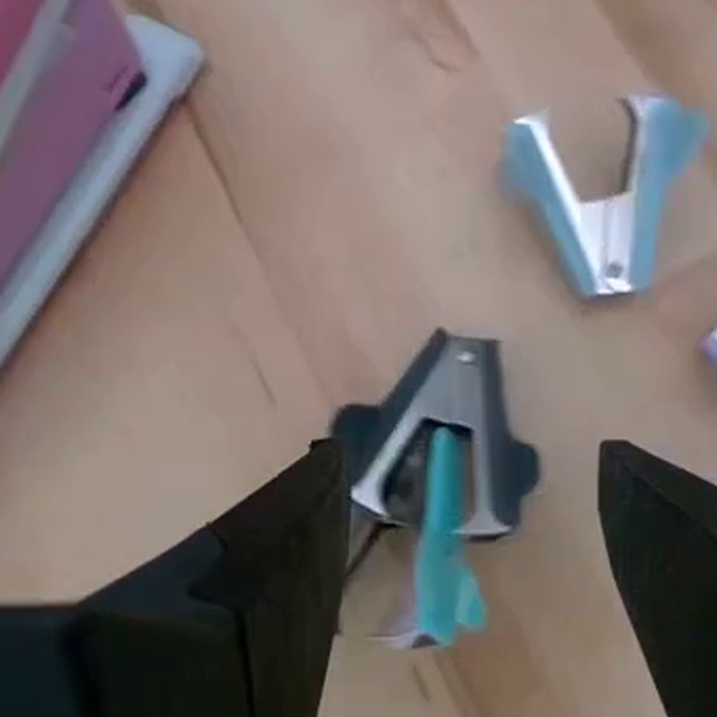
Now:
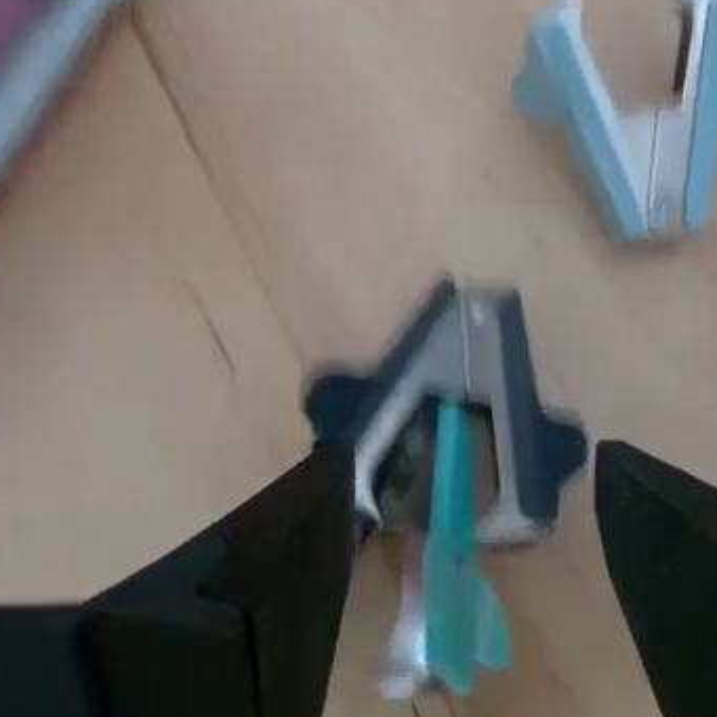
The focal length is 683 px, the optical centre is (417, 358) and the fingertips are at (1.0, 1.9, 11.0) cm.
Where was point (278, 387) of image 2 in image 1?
[309, 415]
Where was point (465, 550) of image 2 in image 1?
[449, 539]
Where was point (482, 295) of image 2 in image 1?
[469, 340]
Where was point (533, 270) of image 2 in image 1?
[510, 319]
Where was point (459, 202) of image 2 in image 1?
[451, 265]
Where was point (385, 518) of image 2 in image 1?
[393, 516]
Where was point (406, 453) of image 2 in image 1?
[407, 467]
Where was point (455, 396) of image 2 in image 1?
[445, 420]
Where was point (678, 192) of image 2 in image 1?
[624, 262]
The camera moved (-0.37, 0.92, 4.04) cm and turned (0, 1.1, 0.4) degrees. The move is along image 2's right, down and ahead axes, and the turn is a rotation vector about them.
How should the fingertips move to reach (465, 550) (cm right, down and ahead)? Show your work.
In image 1: (449, 539)
Lens distortion: small
Without the rotation = (449, 539) rotated by (0, -1.1, -0.4) degrees = (437, 539)
Shift in x = 437 - 465 = -28 px
Pixels from centre = 437 - 417 = 20 px
Depth = (focal length · move right - pixels from centre · move ahead) / shift = (683 · (-0.37) - 20 · 4.04) / (-28) = (-252.71 - 80.8) / (-28) = -333.51 / (-28) = 11.9 cm
Right of the camera = (x - centre x) · depth / focal length = (465 - 417) · 11.9 / 683 = 0.8 cm
Down from the camera = (y - centre y) · depth / focal length = (550 - 358) · 11.9 / 683 = 3.3 cm
From the fingertips = (right, down, depth) - fingertips = (0.8, 3.3, 11.9) - (1.0, 1.9, 11.0) = (-0.2, 1.4, 0.9) cm
Between the fingers? maybe
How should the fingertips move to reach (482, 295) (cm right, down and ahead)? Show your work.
In image 1: (469, 340)
Lens distortion: small
Without the rotation = (469, 340) rotated by (0, -1.1, -0.4) degrees = (456, 340)
Shift in y = 340 - 295 = 45 px
Pixels from centre = 340 - 358 = -18 px
Depth = (focal length · move down - pixels from centre · move ahead) / shift = (683 · 0.92 - (-18) · 4.04) / 45 = (628.36 - (-72.72)) / 45 = 701.08 / 45 = 15.6 cm
Right of the camera = (x - centre x) · depth / focal length = (482 - 417) · 15.6 / 683 = 1.5 cm
Down from the camera = (y - centre y) · depth / focal length = (295 - 358) · 15.6 / 683 = -1.4 cm
From the fingertips = (right, down, depth) - fingertips = (1.5, -1.4, 15.6) - (1.0, 1.9, 11.0) = (0.5, -3.3, 4.6) cm
Between the fingers? no
